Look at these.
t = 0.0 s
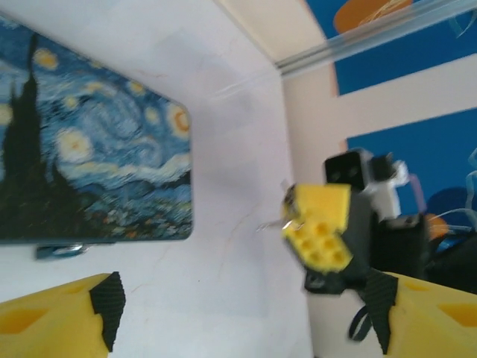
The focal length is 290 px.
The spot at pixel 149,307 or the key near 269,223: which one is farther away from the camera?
the key near 269,223
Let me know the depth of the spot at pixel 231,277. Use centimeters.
around 43 centimetres
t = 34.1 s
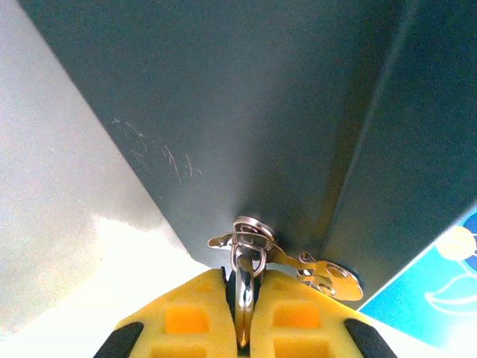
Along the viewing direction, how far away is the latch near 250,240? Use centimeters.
around 8 centimetres
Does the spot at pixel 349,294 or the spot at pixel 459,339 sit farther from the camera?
the spot at pixel 459,339
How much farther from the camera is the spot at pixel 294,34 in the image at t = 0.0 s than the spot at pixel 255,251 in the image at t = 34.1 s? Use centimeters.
61 centimetres
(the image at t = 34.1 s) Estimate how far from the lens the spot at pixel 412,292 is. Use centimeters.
around 53 centimetres
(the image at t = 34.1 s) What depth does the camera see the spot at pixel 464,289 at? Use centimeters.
around 50 centimetres
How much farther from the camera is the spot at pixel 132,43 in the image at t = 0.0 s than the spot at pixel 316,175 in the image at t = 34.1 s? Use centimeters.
28 centimetres
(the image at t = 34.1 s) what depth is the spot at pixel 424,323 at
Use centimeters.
around 52 centimetres
